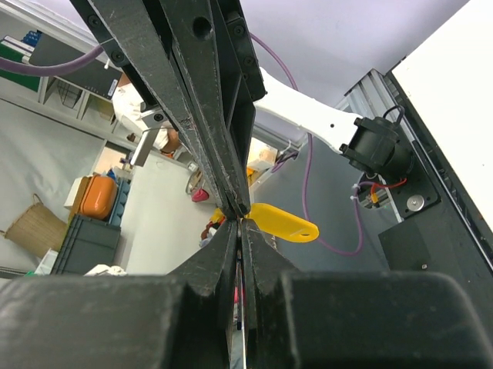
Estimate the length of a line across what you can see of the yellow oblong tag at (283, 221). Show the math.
True span ≈ 1.4 cm
Edge pixels: (277, 236), (288, 212)
Apparent span = √((288 - 277)² + (236 - 212)²) = 26 px
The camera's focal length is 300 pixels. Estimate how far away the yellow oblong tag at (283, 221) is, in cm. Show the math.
Distance = focal length × true span / apparent span = 300 × 1.4 / 26 = 16.2 cm
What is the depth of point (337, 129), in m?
0.491
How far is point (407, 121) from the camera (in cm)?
59.2
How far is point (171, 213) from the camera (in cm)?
277.7
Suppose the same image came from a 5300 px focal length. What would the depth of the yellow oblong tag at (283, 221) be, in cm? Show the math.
Distance = focal length × true span / apparent span = 5300 × 1.4 / 26 = 285.4 cm
